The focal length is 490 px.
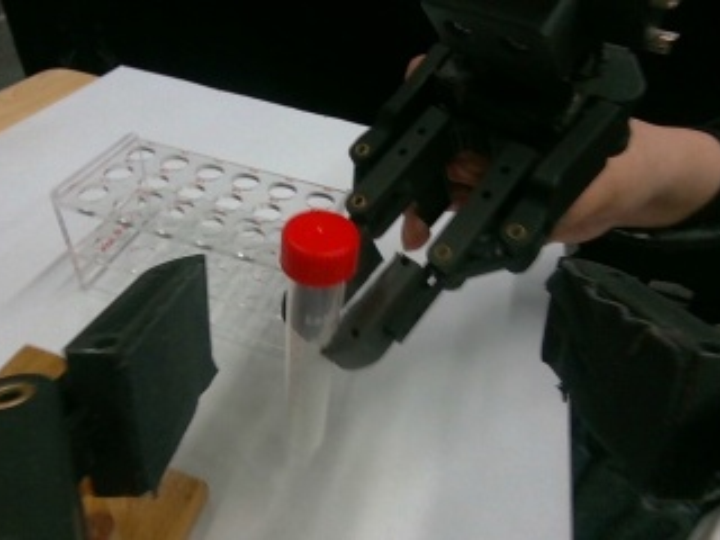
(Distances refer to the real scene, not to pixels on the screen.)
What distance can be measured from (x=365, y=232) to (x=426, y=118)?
1.88 inches

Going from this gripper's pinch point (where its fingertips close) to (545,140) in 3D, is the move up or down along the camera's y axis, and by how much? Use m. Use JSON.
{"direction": "up", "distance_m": 0.049}

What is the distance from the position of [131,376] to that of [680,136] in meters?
0.262

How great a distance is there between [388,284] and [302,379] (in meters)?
0.042

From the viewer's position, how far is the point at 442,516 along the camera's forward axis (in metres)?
0.235

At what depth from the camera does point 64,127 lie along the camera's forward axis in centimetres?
44.0

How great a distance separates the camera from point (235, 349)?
0.289m

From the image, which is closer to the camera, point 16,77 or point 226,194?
point 226,194

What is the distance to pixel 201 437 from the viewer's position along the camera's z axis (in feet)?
0.810

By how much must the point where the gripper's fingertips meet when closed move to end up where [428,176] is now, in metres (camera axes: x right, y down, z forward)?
(0.022, -0.043, 0.072)

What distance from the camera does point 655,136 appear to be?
22.2cm

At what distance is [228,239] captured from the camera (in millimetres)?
257

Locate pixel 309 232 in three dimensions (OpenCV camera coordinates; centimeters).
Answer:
(-1.4, -1.0, 13.2)

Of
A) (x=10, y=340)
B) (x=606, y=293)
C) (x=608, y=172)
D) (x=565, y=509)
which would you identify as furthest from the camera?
(x=10, y=340)

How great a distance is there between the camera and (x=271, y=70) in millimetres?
1024

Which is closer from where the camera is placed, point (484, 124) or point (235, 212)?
point (484, 124)

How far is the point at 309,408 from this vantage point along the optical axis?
0.167 metres

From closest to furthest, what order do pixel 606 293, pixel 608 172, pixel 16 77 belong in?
pixel 606 293 → pixel 608 172 → pixel 16 77

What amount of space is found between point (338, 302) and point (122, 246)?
0.682 ft

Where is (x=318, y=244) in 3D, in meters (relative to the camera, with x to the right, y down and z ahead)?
(-0.011, -0.007, 0.129)

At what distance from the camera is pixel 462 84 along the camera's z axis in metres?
0.172

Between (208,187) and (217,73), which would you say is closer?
(208,187)

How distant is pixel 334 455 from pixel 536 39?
20.5cm

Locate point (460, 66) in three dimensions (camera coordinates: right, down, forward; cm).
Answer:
(3.5, -7.3, 17.6)

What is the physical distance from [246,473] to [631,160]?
8.75 inches

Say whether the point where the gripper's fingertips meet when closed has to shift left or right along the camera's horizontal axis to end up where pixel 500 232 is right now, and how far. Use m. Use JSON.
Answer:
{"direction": "right", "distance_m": 0.040}

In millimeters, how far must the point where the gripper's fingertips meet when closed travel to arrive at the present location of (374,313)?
36
